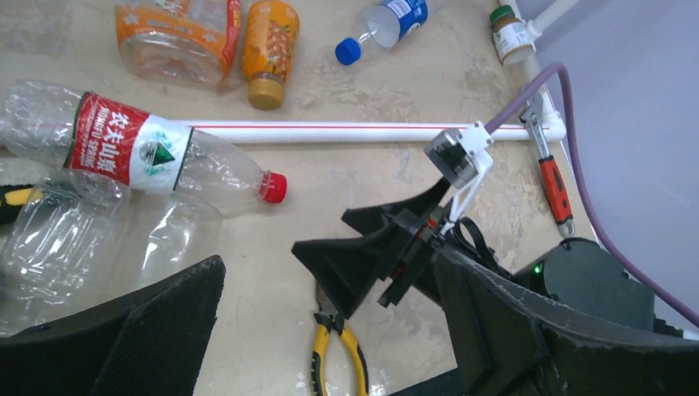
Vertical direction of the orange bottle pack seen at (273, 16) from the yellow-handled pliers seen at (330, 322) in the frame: up
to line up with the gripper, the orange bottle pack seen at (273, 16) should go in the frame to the right.
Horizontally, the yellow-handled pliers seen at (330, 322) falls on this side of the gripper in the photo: left
